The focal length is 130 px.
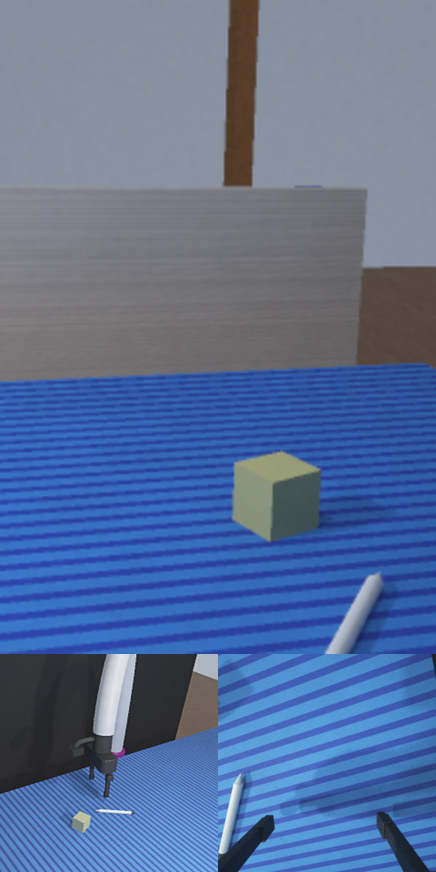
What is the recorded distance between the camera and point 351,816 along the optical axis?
149 mm

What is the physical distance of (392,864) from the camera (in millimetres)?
150

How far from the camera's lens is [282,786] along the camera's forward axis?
0.156 meters

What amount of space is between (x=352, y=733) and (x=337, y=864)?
0.531ft

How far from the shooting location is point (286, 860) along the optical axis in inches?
6.76

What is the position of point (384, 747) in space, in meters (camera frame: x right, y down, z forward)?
(0.061, -0.016, 0.132)

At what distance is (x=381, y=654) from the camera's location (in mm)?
119

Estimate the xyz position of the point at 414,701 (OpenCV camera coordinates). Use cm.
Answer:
(8.6, -6.1, 12.1)

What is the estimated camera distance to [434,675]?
11.5 centimetres

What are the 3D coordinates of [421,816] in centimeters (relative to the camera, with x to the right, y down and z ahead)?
(10.6, 5.9, 13.6)

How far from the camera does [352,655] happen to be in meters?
0.124

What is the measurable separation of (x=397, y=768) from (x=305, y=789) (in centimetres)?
10.5

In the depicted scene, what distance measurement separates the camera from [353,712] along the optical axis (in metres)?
0.131

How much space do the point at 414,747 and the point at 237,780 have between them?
0.643ft

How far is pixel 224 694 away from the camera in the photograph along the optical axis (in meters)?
0.150
